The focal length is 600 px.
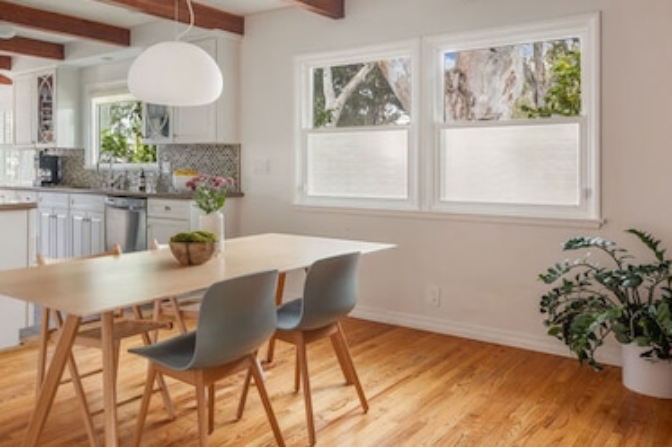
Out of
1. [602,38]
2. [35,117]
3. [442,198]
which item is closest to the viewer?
[602,38]

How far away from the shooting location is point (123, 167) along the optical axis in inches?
249

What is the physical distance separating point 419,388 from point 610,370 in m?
1.16

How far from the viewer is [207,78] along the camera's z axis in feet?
8.69

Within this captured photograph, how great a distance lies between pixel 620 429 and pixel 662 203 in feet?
4.39

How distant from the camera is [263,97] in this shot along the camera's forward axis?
4963 mm

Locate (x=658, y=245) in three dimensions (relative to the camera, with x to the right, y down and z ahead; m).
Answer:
(1.76, 0.10, 3.57)

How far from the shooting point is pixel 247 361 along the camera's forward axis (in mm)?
2348

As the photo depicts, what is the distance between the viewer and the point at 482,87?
4.08 metres

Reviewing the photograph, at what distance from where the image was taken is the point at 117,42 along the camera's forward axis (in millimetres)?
5494

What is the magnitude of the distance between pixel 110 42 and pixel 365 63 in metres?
2.59

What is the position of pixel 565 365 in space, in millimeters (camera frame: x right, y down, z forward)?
(1302, 803, 3744)

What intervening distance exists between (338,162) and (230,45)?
4.66 ft

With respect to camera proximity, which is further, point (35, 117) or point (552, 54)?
point (35, 117)

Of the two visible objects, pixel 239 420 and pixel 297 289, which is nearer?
pixel 239 420

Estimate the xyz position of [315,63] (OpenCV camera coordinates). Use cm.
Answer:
(-17, -128, 471)

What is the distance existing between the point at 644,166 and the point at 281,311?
2.21 m

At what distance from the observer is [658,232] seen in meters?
3.58

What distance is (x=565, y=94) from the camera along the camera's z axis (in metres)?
3.82

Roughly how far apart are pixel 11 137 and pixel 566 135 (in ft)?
21.7

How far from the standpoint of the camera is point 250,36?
500 centimetres

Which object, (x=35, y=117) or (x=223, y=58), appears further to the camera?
(x=35, y=117)

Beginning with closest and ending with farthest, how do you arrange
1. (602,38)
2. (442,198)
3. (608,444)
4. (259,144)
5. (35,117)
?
(608,444) < (602,38) < (442,198) < (259,144) < (35,117)
